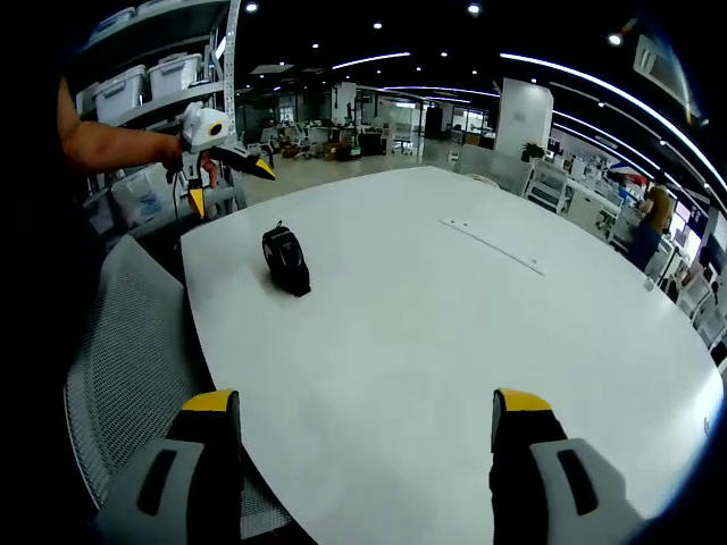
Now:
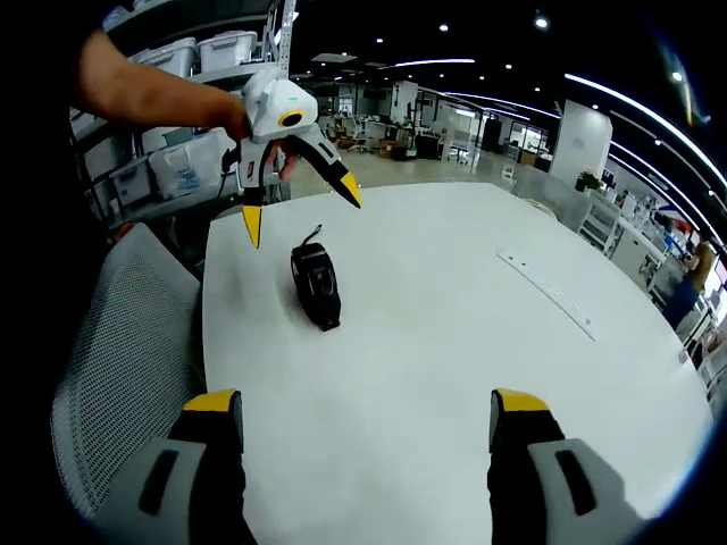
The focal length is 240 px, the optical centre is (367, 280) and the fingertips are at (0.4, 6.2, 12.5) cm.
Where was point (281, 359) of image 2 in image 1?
[265, 325]
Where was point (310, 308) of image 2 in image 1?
[283, 281]
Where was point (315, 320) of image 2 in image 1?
[289, 290]
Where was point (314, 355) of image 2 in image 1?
[291, 319]
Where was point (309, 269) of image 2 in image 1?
[280, 245]
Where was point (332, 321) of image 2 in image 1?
[304, 287]
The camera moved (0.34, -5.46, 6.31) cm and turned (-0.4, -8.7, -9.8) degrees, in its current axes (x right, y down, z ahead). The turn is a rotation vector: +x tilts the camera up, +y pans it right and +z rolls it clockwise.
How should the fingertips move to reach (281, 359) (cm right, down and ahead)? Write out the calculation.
In image 1: (265, 325)
Lens distortion: too large to triangulate
Depth ≈ 26.2 cm
Right of the camera ≈ -10.2 cm
Down from the camera ≈ 9.4 cm
From the fingertips = (right, down, depth) - fingertips = (-10.2, 9.4, 26.2) - (0.4, 6.2, 12.5) = (-10.6, 3.2, 13.7) cm
Between the fingers? no
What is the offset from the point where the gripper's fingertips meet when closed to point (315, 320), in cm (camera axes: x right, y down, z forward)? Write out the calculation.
In image 1: (289, 290)
Lens distortion: small
Corrected for the turn = (289, 290) rotated by (0.4, 8.7, 9.8) degrees = (327, 278)
Disparity in y = 278 - 320 = -42 px
Pixels from centre = 278 - 280 = -2 px
Depth = (focal length * move down - pixels from centre * move ahead) / disparity = (240 * (-5.46) - (-2) * 6.31) / (-42) = (-1310.4 - (-12.62)) / (-42) = -1297.78 / (-42) = 30.9 cm
Right of the camera ≈ -6.9 cm
Down from the camera ≈ 5.3 cm
From the fingertips = (right, down, depth) - fingertips = (-6.9, 5.3, 30.9) - (0.4, 6.2, 12.5) = (-7.3, -0.9, 18.4) cm
Between the fingers? no
